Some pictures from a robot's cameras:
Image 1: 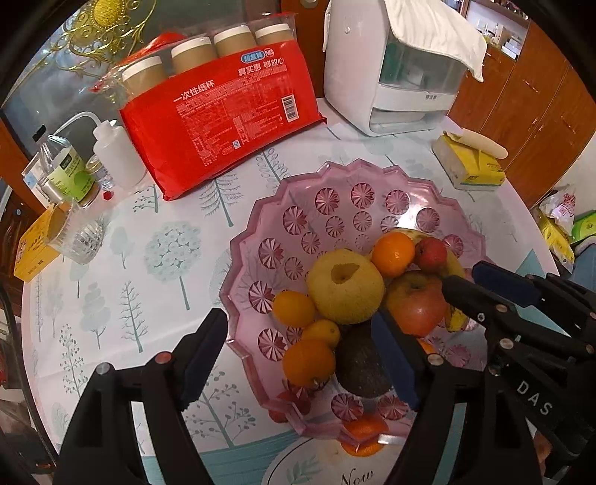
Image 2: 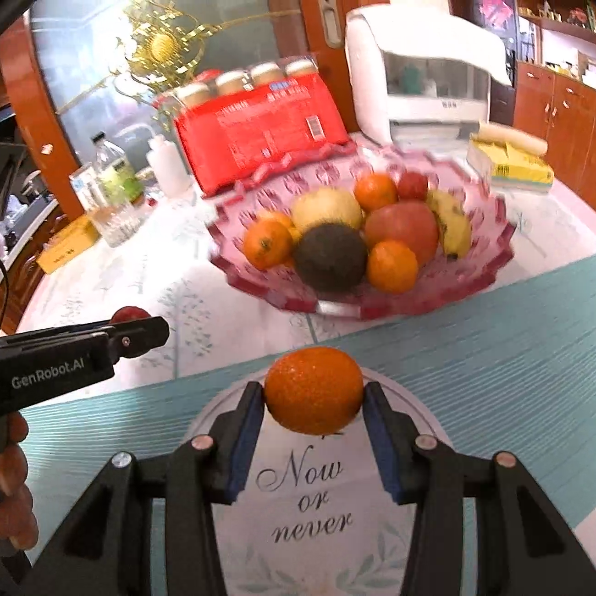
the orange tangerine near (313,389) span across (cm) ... 4
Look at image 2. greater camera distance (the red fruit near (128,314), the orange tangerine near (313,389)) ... red fruit
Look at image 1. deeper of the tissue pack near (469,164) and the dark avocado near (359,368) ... tissue pack
